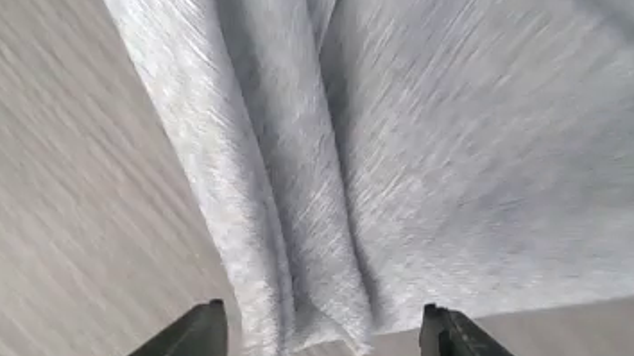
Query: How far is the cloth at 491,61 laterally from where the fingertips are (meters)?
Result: right by 0.038 m
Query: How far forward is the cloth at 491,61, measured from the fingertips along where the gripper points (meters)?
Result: 0.054 m
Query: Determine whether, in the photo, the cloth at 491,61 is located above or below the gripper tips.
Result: above
